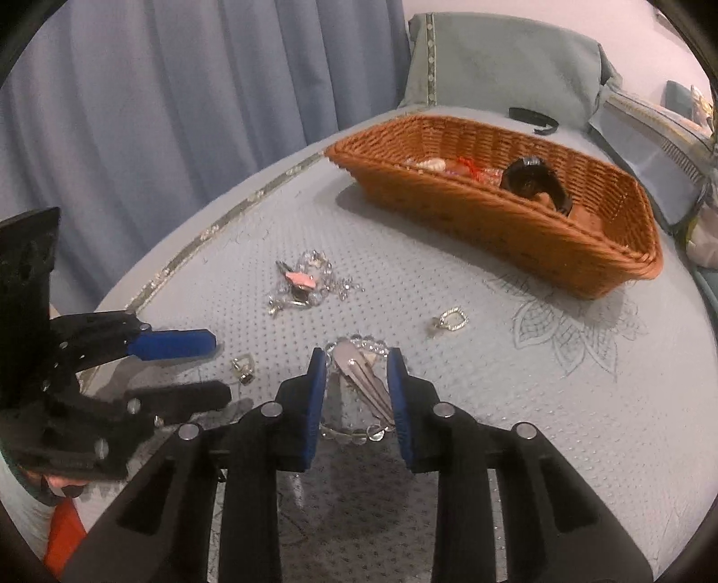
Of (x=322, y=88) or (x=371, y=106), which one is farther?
(x=371, y=106)

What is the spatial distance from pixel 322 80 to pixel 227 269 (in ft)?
2.192

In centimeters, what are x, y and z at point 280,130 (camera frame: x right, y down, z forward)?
(-19.6, -40.1, 58.5)

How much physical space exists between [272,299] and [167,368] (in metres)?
0.100

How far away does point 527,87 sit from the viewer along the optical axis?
64.8cm

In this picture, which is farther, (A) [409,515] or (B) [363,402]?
(B) [363,402]

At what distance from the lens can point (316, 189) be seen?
322 millimetres

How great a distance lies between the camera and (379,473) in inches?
4.26

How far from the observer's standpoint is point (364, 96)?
0.742m

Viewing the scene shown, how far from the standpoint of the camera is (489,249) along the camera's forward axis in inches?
7.70

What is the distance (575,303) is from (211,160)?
2.027ft

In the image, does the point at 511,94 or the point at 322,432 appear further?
the point at 511,94

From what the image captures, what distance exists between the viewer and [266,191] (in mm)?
357

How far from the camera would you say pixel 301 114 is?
2.097 ft

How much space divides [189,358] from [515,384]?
0.211 meters

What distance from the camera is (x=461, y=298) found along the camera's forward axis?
17.2 centimetres

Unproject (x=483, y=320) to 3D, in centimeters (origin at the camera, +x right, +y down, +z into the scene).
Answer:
(7.7, 1.8, 15.8)

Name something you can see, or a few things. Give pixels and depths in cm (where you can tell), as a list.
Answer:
- clear bead bracelet (359,343)
- small ring-shaped charm (453,319)
- black strap (534,115): 64.8 cm
- brown wicker basket (597,251)
- silver hair clip (361,381): 14.0 cm
